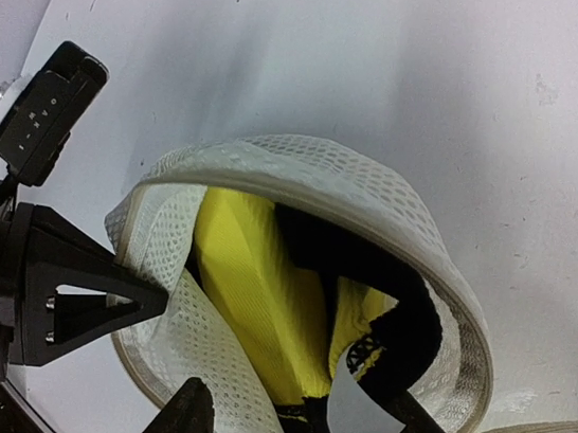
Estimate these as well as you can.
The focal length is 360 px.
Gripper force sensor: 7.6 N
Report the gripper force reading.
The gripper force sensor reads 7.6 N.
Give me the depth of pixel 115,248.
~16.6 cm
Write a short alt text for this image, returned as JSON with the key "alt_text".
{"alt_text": "A black gripper beside a white mesh container with yellow and black fabric inside, on a pale surface"}
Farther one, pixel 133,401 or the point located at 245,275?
Pixel 133,401
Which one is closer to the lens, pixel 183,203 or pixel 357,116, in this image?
Pixel 183,203
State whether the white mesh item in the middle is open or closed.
Open
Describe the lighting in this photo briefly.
Dim and uneven, with soft shadows
